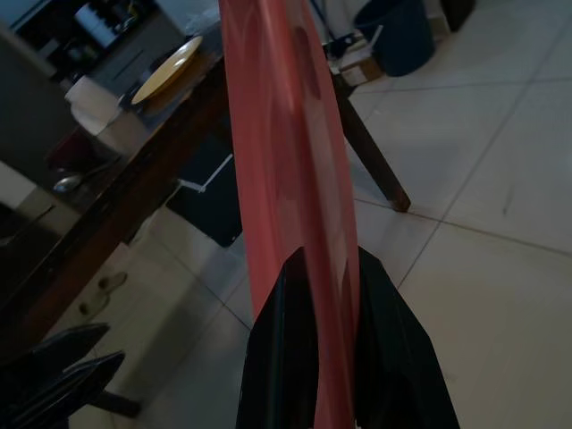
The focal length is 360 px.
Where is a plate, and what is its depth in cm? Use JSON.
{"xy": [167, 71], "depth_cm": 79.4}
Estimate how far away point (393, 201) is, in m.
1.027
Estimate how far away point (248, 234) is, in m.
0.204
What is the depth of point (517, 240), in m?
0.815
